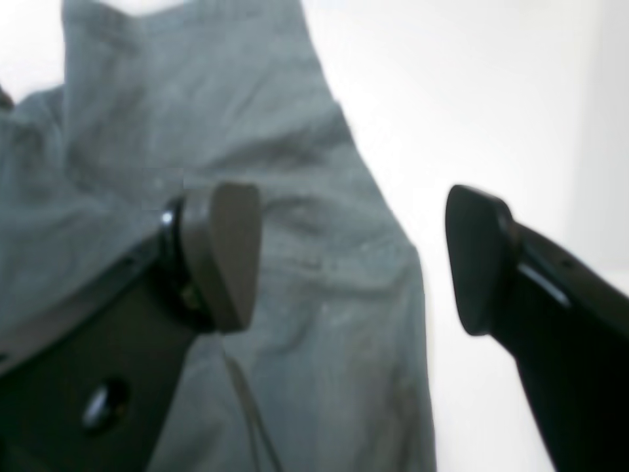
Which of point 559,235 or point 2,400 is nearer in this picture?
point 2,400

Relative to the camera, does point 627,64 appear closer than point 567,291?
No

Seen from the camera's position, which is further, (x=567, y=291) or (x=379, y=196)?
(x=379, y=196)

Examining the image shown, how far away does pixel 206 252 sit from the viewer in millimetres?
80

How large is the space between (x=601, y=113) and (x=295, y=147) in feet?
0.703

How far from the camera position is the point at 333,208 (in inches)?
8.24

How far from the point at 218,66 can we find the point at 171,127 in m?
0.050

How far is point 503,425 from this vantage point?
0.588ft

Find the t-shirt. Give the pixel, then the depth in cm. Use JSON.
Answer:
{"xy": [325, 315], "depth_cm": 19.4}

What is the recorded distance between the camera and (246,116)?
22.5 cm

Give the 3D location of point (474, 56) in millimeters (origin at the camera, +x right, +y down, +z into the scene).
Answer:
(112, -126, 241)

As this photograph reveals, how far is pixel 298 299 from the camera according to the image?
0.642ft

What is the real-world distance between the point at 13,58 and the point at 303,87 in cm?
17.4

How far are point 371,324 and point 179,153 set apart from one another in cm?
14.7

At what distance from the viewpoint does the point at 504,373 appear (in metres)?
0.186

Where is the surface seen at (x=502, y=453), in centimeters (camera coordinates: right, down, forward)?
(9.7, 11.3, 17.6)

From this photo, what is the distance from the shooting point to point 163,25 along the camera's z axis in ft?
0.786

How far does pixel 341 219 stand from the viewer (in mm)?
208
